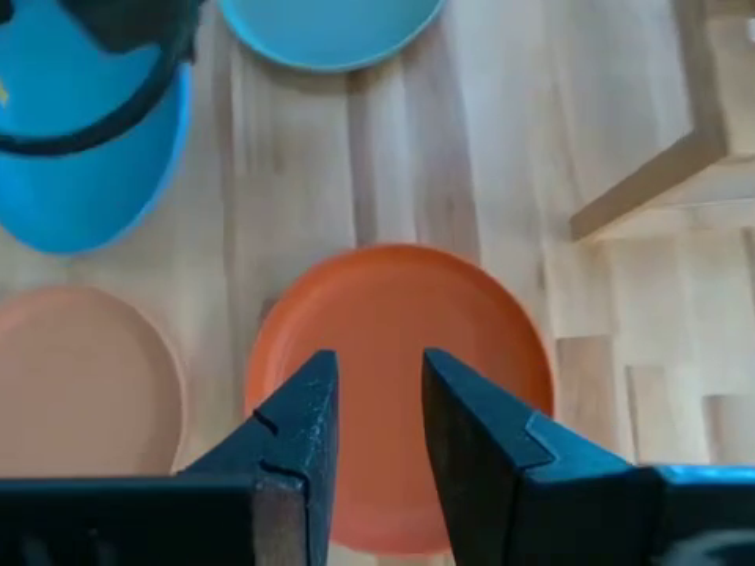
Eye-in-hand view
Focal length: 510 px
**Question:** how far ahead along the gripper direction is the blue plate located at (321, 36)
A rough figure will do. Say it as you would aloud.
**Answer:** Thirty-four centimetres.

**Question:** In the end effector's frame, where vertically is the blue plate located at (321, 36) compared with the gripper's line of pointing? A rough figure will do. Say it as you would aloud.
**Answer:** Ten centimetres up.

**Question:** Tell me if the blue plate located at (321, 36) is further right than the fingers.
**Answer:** No.

